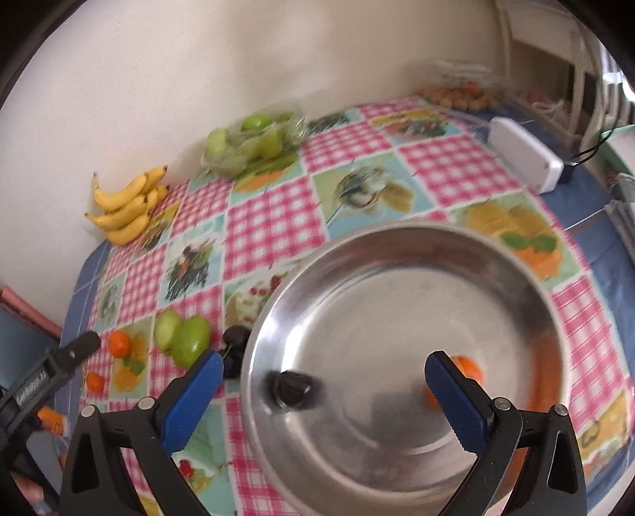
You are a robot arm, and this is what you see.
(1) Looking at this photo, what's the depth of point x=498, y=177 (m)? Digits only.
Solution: 0.217
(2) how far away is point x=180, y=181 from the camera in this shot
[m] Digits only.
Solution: 0.455
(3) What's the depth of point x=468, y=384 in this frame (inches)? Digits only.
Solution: 3.0
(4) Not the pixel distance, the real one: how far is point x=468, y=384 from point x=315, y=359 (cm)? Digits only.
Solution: 12.9
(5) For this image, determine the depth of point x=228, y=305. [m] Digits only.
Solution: 0.240
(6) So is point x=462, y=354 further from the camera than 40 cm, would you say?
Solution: no
